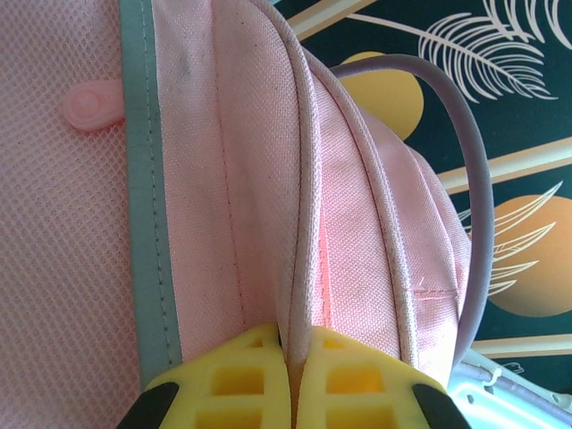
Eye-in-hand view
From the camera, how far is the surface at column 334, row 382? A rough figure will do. 0.07m.
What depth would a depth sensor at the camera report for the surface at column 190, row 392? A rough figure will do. 0.06m.
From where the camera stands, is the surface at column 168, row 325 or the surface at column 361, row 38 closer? The surface at column 168, row 325.
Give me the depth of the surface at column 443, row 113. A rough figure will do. 0.59m.
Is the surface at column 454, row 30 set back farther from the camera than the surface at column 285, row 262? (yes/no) Yes.
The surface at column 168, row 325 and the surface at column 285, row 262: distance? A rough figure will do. 0.03m.
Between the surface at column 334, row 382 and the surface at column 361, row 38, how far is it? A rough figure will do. 0.64m.
